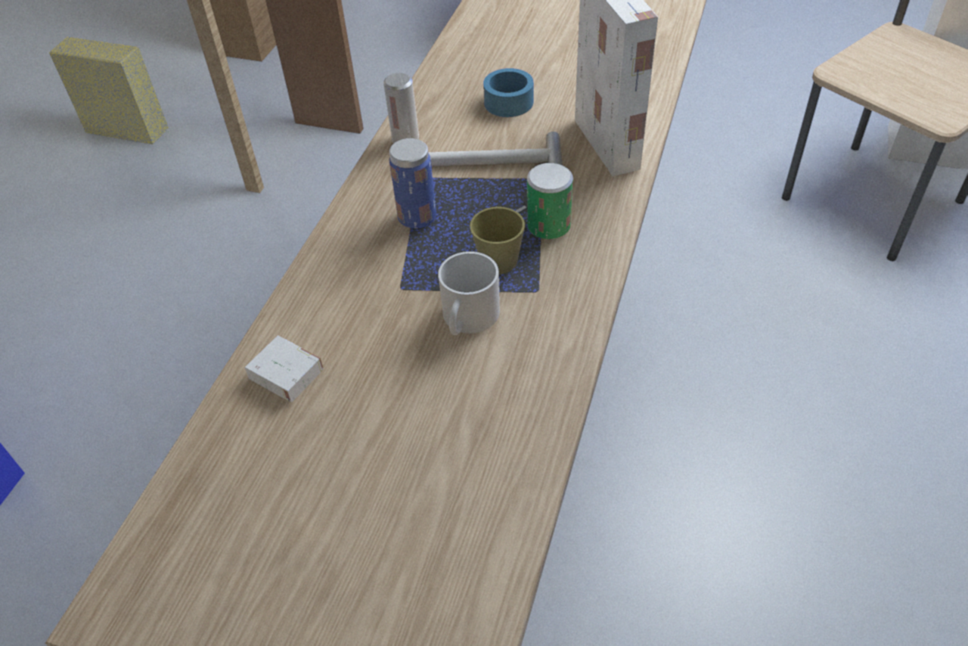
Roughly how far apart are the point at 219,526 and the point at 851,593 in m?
1.435

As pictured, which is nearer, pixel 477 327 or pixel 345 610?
pixel 345 610

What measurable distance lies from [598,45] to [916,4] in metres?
2.742

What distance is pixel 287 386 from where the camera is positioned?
1251 millimetres

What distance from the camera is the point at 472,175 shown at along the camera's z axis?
5.246 ft

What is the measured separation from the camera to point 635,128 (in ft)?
4.975

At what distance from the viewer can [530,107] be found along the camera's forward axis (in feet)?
5.667

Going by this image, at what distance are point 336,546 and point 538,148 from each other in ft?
2.837

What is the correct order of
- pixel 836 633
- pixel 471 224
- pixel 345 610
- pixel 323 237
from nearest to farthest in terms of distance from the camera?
1. pixel 345 610
2. pixel 471 224
3. pixel 323 237
4. pixel 836 633

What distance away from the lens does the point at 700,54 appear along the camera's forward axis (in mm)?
3391

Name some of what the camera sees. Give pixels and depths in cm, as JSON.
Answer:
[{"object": "jar", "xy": [412, 183], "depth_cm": 142.7}, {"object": "mug", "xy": [472, 305], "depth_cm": 129.5}]

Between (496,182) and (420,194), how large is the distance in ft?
0.624

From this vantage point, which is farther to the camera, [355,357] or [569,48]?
[569,48]

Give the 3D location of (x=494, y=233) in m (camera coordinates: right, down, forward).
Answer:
(0.018, -0.148, 1.441)

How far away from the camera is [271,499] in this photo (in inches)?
45.71

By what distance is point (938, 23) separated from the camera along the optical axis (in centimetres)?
255.7

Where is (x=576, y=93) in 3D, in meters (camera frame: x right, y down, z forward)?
(0.175, -0.435, 1.649)

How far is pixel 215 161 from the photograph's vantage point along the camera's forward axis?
3062mm
